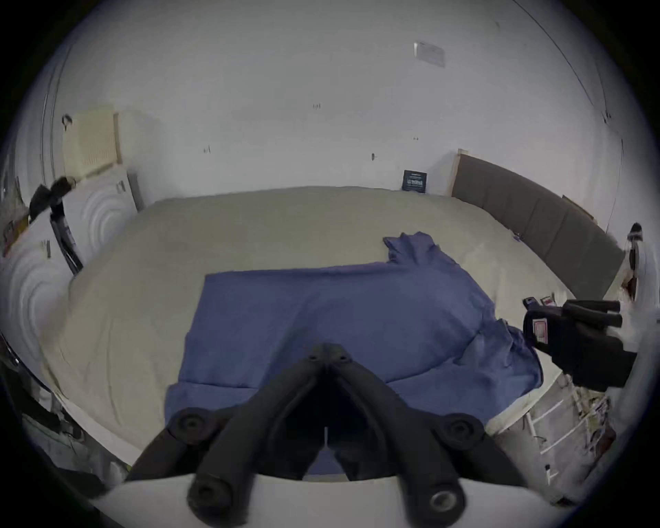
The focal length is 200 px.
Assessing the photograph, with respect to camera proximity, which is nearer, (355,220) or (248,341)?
(248,341)

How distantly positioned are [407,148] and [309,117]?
61.4 centimetres

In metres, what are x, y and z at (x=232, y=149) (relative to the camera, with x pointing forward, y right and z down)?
(0.891, -0.555, -0.656)

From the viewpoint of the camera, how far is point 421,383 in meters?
0.227

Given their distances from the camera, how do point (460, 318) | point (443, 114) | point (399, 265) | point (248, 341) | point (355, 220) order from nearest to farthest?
point (248, 341)
point (460, 318)
point (399, 265)
point (355, 220)
point (443, 114)

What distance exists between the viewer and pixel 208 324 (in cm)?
29.7

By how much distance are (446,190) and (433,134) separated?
41.6 centimetres

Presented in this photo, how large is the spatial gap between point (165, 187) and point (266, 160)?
0.738 metres

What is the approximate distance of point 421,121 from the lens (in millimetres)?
894

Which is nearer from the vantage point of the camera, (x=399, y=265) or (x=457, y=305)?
(x=457, y=305)

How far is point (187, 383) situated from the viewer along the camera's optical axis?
0.205 m

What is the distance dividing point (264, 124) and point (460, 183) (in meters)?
1.228

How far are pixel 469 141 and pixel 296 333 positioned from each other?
1.571 m

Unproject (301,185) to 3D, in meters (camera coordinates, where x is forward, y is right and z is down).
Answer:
(1.079, -0.169, -0.468)

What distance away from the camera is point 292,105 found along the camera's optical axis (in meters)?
0.796

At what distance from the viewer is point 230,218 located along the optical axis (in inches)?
25.89

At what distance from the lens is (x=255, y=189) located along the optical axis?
41.49 inches

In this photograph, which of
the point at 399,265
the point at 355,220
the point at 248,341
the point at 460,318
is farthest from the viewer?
the point at 355,220

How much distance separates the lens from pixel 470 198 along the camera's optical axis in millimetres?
925

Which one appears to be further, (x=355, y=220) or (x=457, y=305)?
(x=355, y=220)

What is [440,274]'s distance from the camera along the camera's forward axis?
0.431 metres

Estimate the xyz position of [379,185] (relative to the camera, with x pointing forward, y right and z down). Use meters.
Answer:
(1.137, 0.310, -0.500)

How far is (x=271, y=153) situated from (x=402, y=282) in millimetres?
981
